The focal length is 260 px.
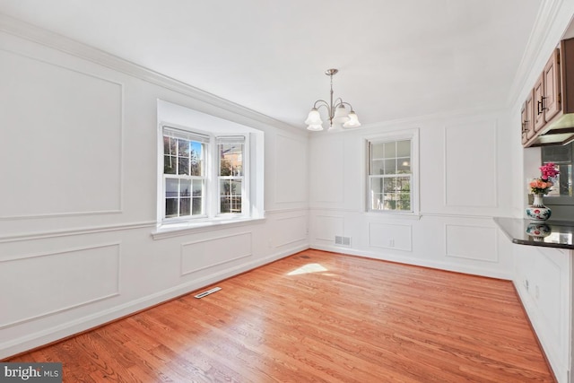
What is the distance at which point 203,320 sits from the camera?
2.68 m

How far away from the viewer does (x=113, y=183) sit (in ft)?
8.73

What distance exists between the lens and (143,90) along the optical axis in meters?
2.91

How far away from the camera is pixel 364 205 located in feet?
17.0

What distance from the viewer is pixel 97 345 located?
2.24 m

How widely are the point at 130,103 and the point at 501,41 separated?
3.62m

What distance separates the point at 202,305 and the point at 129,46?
2779mm

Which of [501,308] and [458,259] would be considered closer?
[501,308]

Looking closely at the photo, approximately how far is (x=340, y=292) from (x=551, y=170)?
2.47 metres

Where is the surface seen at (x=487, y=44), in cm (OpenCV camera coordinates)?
(180, -132, 234)

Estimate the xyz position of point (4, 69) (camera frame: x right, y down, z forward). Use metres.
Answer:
(-2.21, -0.95, 2.04)

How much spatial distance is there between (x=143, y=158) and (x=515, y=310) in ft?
14.7

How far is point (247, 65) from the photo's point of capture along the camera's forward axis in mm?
2736

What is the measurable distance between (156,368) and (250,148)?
350 cm

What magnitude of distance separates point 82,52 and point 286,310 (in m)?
3.26

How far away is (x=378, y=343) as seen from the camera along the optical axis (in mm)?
2285

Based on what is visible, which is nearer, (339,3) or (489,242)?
(339,3)

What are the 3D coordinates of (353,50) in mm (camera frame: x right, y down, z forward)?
(621, -1308, 2428)

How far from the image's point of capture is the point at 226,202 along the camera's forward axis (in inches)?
185

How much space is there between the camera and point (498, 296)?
130 inches

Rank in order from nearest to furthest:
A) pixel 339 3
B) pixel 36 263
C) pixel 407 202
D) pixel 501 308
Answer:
1. pixel 339 3
2. pixel 36 263
3. pixel 501 308
4. pixel 407 202

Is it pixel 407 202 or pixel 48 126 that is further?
pixel 407 202

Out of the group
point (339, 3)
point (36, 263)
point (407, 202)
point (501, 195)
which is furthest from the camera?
point (407, 202)
